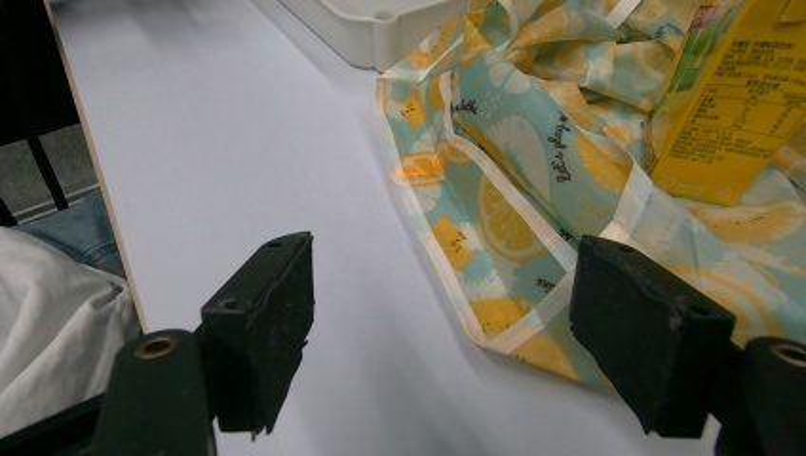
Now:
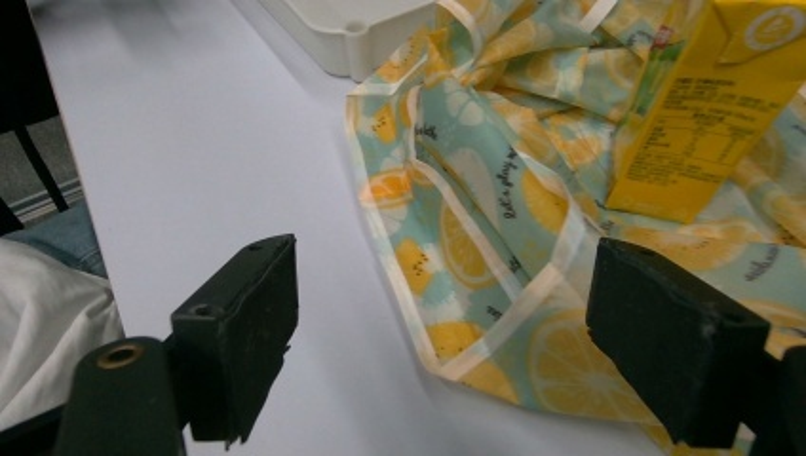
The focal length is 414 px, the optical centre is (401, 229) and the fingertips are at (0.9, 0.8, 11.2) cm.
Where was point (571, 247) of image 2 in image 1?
[637, 203]
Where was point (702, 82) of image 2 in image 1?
[759, 45]
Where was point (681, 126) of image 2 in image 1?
[733, 95]
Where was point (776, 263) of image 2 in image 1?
out of view
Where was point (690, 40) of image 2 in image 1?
[748, 1]
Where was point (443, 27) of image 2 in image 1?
[479, 9]
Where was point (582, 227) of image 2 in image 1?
[649, 181]
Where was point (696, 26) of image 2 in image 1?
out of view
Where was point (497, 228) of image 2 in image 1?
[545, 198]
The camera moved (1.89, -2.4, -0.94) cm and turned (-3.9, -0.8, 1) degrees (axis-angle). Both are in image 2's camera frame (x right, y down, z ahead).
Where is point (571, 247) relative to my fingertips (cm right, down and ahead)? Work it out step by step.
Same point in image 1: (637, 203)
Lens distortion: small
Corrected for the turn = (637, 203) rotated by (3.9, 0.8, -1) degrees = (646, 170)
Disparity in y = 170 - 247 = -77 px
Pixels from centre = 170 - 229 = -59 px
Depth = (focal length * move down - pixels from centre * move ahead) / disparity = (414 * (-2.4) - (-59) * (-0.94)) / (-77) = (-993.6 - 55.46) / (-77) = -1049.06 / (-77) = 13.6 cm
Right of the camera = (x - centre x) * depth / focal length = (571 - 401) * 13.6 / 414 = 5.6 cm
Down from the camera = (y - centre y) * depth / focal length = (247 - 229) * 13.6 / 414 = 0.6 cm
Offset = (right, down, depth) - fingertips = (5.6, 0.6, 13.6) - (0.9, 0.8, 11.2) = (4.7, -0.2, 2.4) cm
Would closing now pinch that exact spot? no
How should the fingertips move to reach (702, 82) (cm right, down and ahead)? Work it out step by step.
Same point in image 1: (759, 45)
Lens distortion: small
Corrected for the turn = (759, 45) rotated by (3.9, 0.8, -1) degrees = (778, 1)
Disparity in y = 1 - 82 = -81 px
Pixels from centre = 1 - 229 = -228 px
Depth = (focal length * move down - pixels from centre * move ahead) / disparity = (414 * (-2.4) - (-228) * (-0.94)) / (-81) = (-993.6 - 214.32) / (-81) = -1207.92 / (-81) = 14.9 cm
Right of the camera ~ 11.0 cm
Down from the camera ~ -5.4 cm
Offset = (right, down, depth) - fingertips = (11.0, -5.4, 14.9) - (0.9, 0.8, 11.2) = (10.1, -6.2, 3.7) cm
Would closing now pinch that exact spot? no
